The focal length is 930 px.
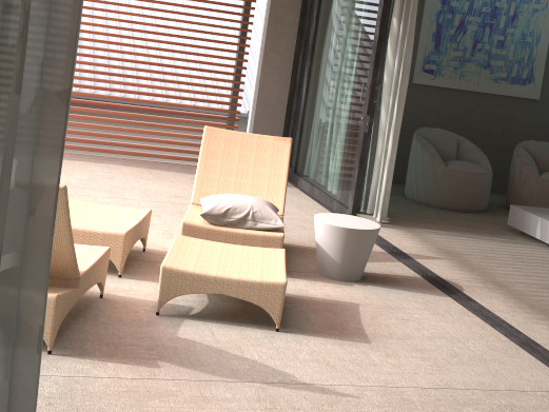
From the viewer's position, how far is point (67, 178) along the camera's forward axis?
875 cm

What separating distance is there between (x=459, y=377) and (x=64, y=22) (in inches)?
143

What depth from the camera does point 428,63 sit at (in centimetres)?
1099

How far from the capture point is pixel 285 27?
10.5 m

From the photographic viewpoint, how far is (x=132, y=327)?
500 cm

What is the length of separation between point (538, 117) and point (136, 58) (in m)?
6.06

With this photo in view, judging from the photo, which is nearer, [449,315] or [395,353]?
[395,353]

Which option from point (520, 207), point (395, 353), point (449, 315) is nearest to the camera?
point (395, 353)

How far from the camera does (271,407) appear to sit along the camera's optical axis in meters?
4.24

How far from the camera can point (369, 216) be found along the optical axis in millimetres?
8923

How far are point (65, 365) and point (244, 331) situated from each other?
114 cm

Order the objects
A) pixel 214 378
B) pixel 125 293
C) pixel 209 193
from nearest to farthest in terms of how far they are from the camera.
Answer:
pixel 214 378 → pixel 125 293 → pixel 209 193

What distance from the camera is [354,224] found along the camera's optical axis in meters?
6.49

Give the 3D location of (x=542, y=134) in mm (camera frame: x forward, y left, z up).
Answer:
(11616, -3357, 899)

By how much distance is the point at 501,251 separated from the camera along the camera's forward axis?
323 inches

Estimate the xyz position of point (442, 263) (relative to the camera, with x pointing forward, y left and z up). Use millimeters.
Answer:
(7386, -1315, -448)

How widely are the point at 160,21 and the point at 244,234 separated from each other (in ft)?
31.7

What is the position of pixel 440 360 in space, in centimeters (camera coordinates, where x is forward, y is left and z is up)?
(517, -91, -83)

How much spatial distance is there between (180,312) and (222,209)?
1196 mm

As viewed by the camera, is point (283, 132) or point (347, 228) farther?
point (283, 132)

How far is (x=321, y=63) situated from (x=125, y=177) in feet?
7.68

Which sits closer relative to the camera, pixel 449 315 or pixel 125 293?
pixel 125 293

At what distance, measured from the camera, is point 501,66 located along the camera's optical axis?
1124cm
